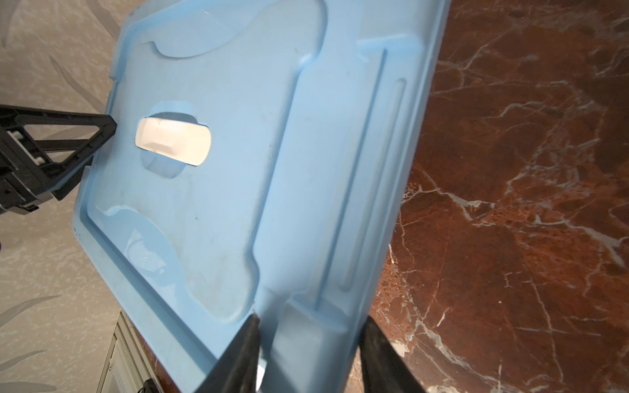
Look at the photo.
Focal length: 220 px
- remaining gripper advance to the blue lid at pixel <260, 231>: 2.8 centimetres
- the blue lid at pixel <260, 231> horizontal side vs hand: left
